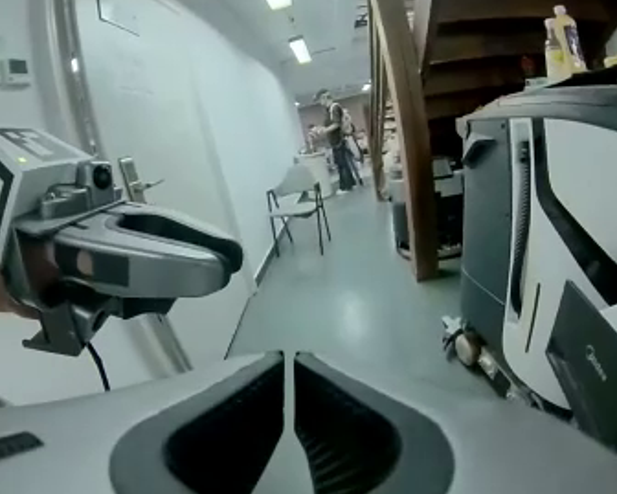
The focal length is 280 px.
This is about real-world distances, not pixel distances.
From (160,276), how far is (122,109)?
4.036ft

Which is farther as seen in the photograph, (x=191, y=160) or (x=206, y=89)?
(x=206, y=89)

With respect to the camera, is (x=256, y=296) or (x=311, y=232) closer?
(x=256, y=296)

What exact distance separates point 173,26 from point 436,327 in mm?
2436

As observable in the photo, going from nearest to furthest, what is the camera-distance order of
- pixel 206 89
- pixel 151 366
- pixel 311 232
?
1. pixel 151 366
2. pixel 206 89
3. pixel 311 232

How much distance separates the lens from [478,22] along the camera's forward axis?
1047mm

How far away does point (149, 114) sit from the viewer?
1.124m

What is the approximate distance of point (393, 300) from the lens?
1.747 metres

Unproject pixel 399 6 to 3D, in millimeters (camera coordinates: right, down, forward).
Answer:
(548, -1365, 1217)

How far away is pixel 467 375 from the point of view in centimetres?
112.1

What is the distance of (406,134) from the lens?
4.980ft

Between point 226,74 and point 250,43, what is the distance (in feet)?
4.483

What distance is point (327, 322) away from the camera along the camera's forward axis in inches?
66.99

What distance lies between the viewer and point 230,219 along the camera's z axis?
75.70 inches

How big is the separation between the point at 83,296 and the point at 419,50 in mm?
1757

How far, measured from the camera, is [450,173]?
1.768 metres

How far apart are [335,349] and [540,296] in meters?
1.048

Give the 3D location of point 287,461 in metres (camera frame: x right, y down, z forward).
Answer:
(-0.072, 0.851, 0.954)

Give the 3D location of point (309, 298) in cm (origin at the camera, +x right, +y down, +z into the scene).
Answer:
(0.8, 37.0, 197.5)

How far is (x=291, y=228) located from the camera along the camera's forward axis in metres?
3.400

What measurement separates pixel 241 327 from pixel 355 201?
2643 mm

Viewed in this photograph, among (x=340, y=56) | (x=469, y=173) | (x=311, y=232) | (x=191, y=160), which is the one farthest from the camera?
(x=340, y=56)
